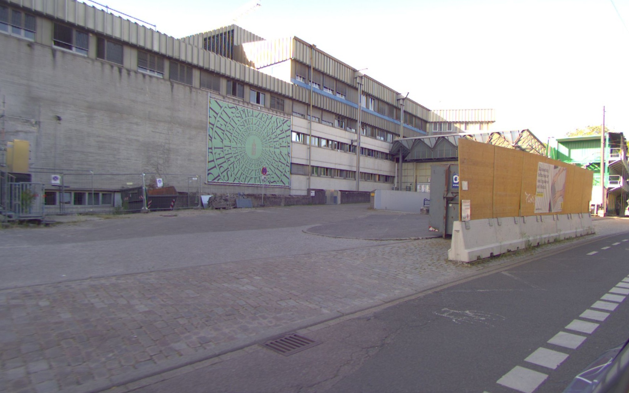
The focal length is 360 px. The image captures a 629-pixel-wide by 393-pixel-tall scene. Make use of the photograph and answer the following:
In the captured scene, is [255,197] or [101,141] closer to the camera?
[101,141]

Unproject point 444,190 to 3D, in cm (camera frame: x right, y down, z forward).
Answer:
(474, -22, 1350)

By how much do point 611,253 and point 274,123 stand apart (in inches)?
1023

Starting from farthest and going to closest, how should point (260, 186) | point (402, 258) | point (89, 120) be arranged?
point (260, 186), point (89, 120), point (402, 258)

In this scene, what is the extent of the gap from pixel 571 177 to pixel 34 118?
25604mm

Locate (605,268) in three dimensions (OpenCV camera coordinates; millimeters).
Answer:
(6622, 1571, 8606)

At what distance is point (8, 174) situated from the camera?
12.7m

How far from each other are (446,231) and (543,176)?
366cm

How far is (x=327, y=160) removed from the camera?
129 feet

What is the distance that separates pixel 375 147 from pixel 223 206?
2848cm

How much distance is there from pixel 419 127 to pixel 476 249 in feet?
175

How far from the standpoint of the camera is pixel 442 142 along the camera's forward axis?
46.5m

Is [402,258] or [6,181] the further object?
[6,181]

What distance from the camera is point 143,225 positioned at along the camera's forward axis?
12945 mm

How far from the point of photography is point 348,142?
43.1 m

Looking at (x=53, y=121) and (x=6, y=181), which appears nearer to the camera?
(x=6, y=181)

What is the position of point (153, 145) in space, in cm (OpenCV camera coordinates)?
(-1072, -329, 2365)

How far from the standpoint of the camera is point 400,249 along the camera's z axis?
34.1 ft

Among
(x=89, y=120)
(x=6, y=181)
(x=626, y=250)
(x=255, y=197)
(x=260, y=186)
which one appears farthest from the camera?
(x=260, y=186)

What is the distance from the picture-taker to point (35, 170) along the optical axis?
15.0 meters

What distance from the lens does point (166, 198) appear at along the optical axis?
19.6 metres

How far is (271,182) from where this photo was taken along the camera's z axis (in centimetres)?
3240

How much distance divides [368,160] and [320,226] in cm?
3184
